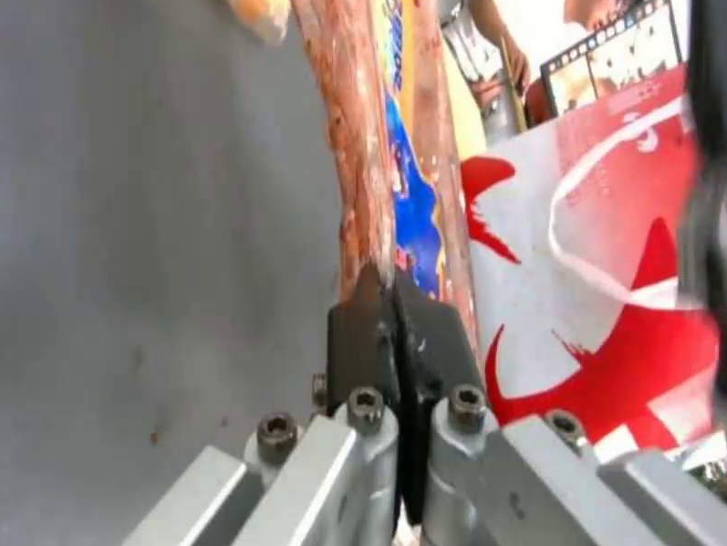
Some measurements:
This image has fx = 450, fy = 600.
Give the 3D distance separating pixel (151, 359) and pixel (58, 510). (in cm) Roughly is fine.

5

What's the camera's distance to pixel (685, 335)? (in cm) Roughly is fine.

33

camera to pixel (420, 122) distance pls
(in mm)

172

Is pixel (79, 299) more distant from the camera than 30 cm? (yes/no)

No

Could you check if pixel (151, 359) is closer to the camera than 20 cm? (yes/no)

Yes

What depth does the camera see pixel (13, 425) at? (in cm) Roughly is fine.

12

